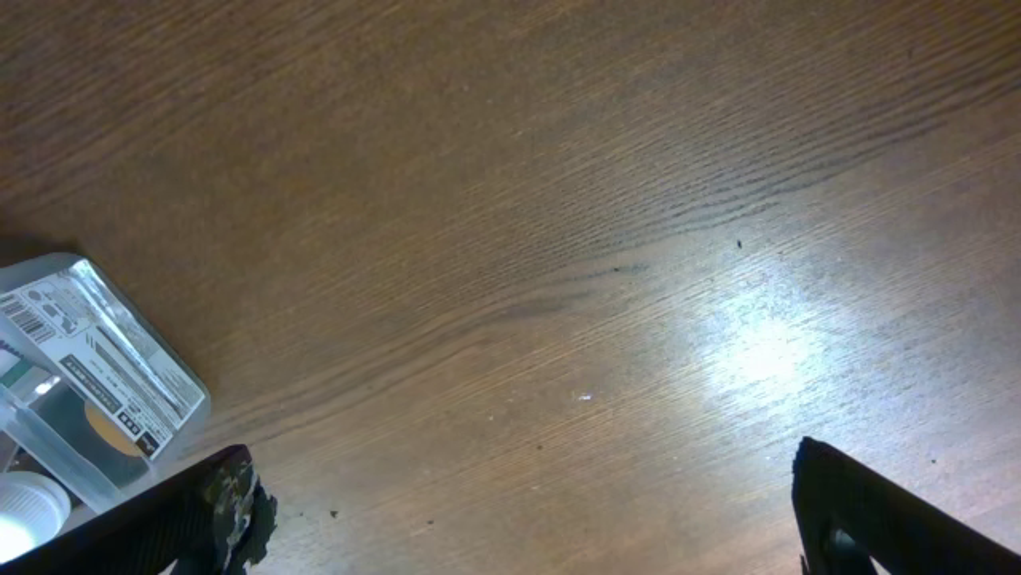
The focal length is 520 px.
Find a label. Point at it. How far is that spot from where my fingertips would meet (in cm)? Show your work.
Where the fingertips would meet: at (504, 476), depth ≈ 9.5 cm
Label: at (66, 310), depth ≈ 22.9 cm
Ahead = object depth − fingertip depth = 22.9 − 9.5 = 13.4 cm
Right of the fingertips ≈ -19.6 cm
Down from the fingertips ≈ -2.4 cm
Distance = √(ahead² + right² + down²) = √(13.4² + (-19.6)² + (-2.4)²) = 23.9 cm
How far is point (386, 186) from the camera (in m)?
0.262
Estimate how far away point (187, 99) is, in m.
0.242
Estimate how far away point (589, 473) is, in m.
0.333
